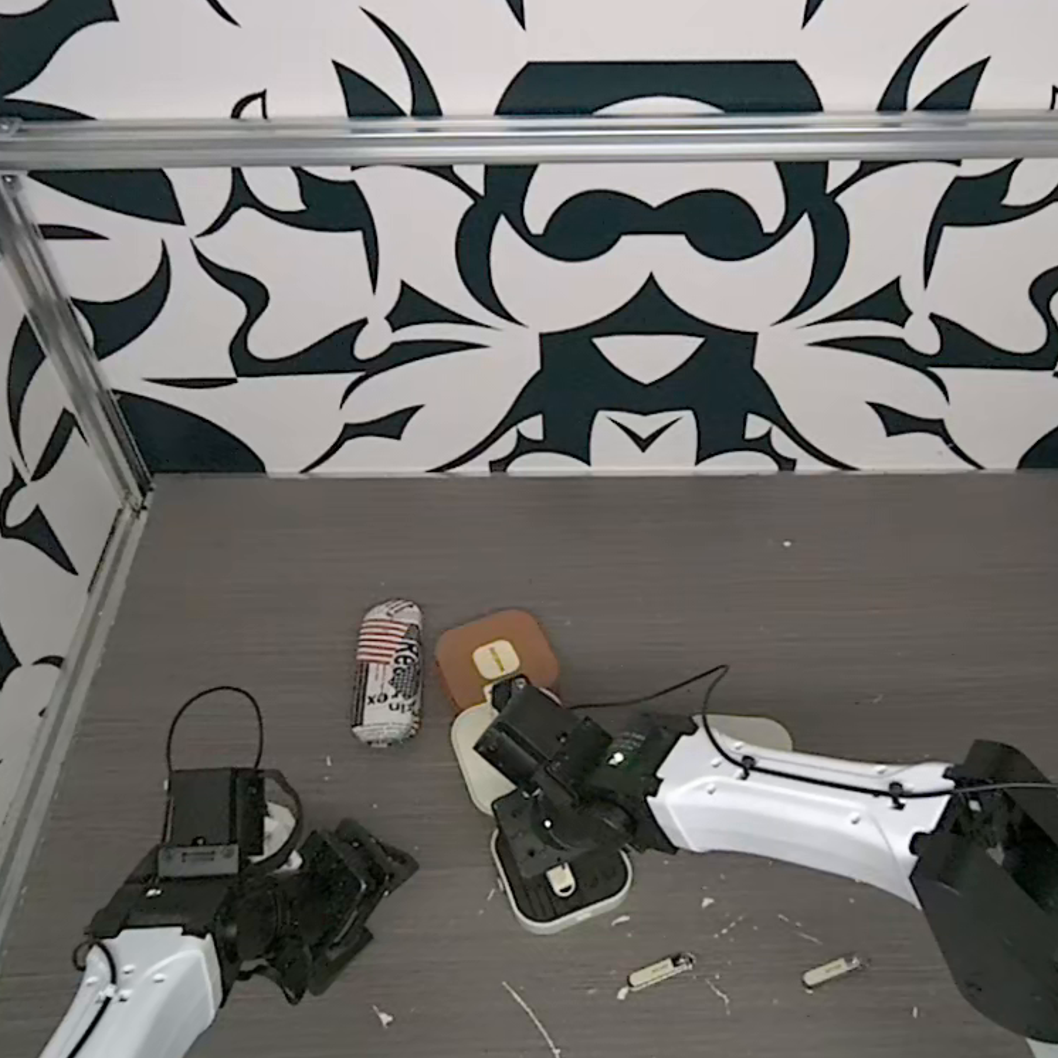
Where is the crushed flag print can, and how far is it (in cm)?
(390, 658), 103.0 cm
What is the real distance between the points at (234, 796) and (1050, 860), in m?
0.496
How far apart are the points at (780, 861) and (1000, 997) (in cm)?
13.6
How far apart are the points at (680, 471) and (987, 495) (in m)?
0.364
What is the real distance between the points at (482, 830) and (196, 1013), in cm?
38.4
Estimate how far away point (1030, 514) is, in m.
1.266
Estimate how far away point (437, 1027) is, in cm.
85.6
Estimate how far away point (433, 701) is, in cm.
103.2
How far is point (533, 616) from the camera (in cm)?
107.9
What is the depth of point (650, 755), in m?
0.667
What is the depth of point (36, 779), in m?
1.047
